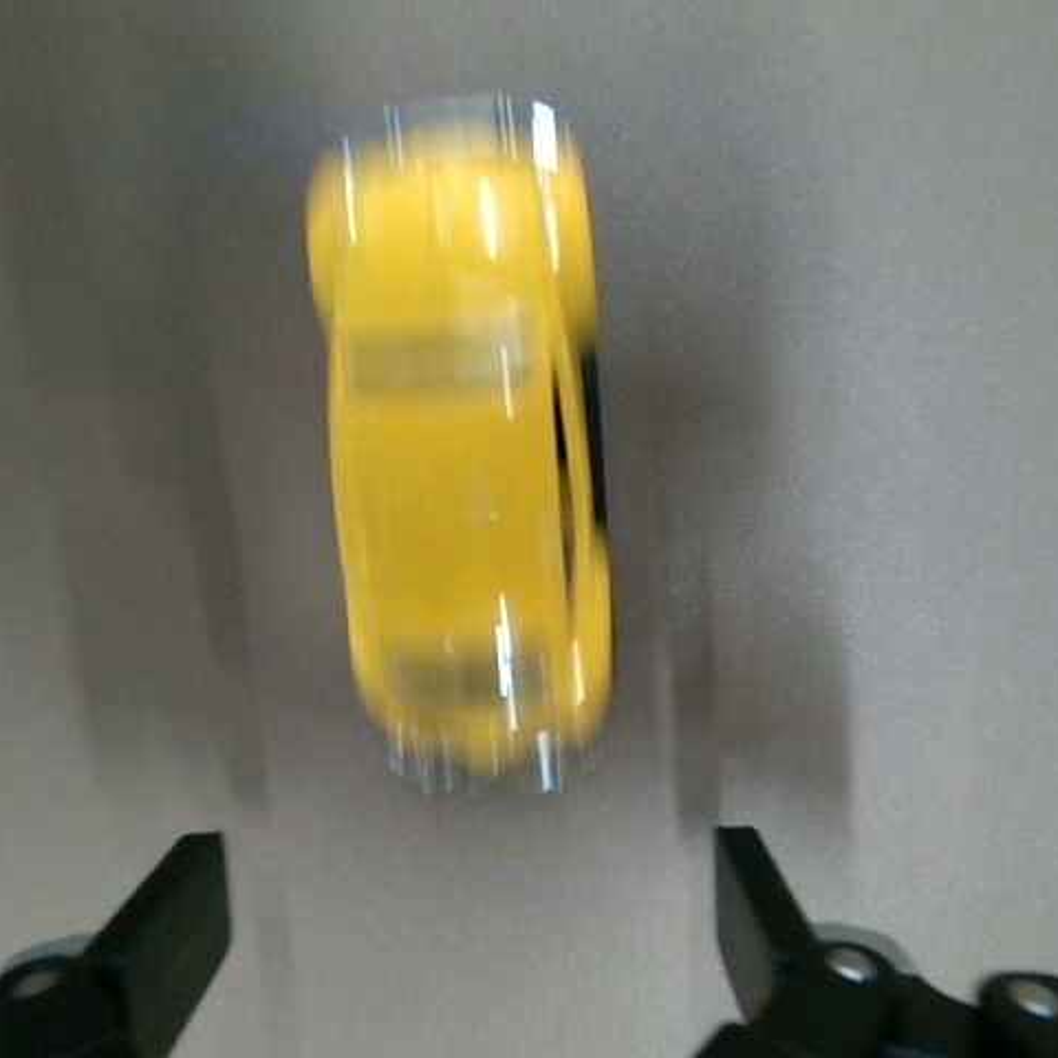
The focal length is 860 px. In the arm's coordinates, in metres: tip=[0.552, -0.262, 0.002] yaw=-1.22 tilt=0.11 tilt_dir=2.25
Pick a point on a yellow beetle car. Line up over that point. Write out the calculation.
Yellow beetle car: pixel (448, 219)
Where the gripper would land: (478, 828)
Gap right in the image ≈ 0.004 m
Gap up in the image ≈ 0.107 m
Image right, in the arm's axes = (cos(yaw), sin(yaw)) = (cos(-1.22), sin(-1.22)) = (0.344, -0.939)
Image up, in the arm's axes = (-sin(yaw), cos(yaw)) = (0.939, 0.344)
Move = gap right · image right + gap up · image up = 0.004 · (0.344, -0.939) + 0.107 · (0.939, 0.344) = (0.102, 0.033) m
New position = tip + move = (0.552, -0.262) + (0.102, 0.033) = (0.654, -0.229) m
Distance to move = √(0.102² + 0.033²) = 0.107 m
Lined up before the move (within 0.02 m)? 0.107 ≥ 0.02, so no
